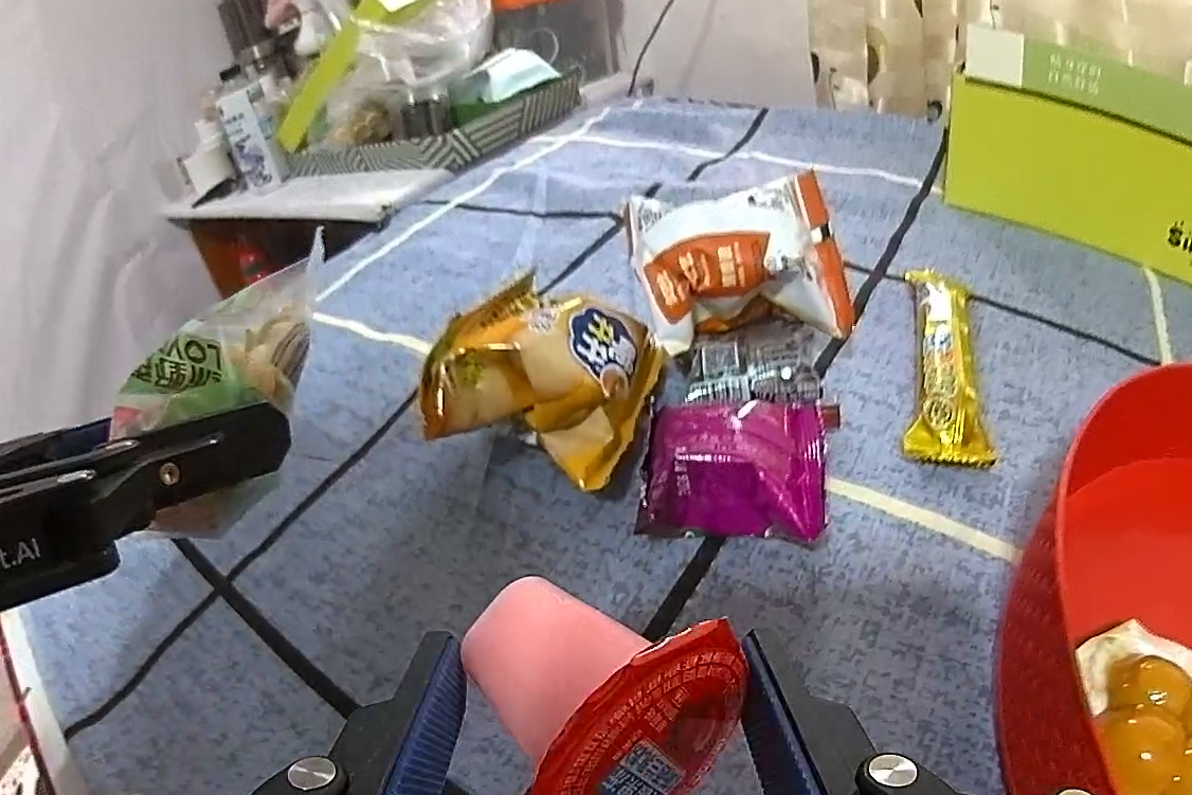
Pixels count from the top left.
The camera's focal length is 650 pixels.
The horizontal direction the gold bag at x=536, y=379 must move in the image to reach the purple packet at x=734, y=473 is right.
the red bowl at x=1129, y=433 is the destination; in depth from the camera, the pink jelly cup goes farther
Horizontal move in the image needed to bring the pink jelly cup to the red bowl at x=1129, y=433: right.
